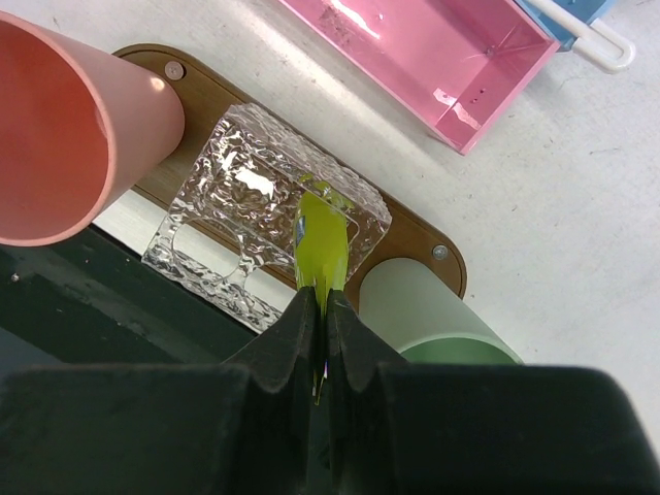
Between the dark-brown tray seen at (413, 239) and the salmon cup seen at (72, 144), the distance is 23.0 cm.
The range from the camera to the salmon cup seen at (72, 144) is 23.8 cm.
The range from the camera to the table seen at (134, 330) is 35.8 cm.
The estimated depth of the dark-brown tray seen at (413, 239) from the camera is 30.2 cm.
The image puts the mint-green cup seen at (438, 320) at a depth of 19.6 cm.
